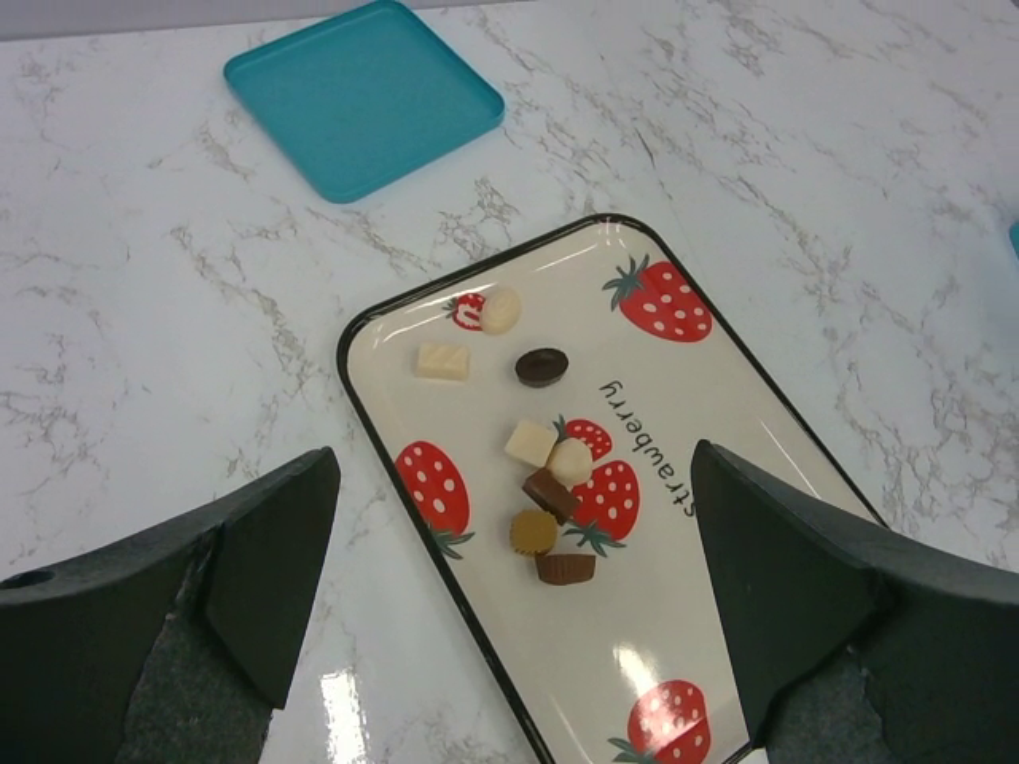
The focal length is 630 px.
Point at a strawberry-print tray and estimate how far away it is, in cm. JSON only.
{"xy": [610, 664], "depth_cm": 36.7}
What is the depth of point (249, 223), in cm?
47.6
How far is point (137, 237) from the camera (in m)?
0.461
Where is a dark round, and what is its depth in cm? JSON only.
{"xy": [538, 366], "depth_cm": 42.5}
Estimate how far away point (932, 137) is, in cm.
59.8
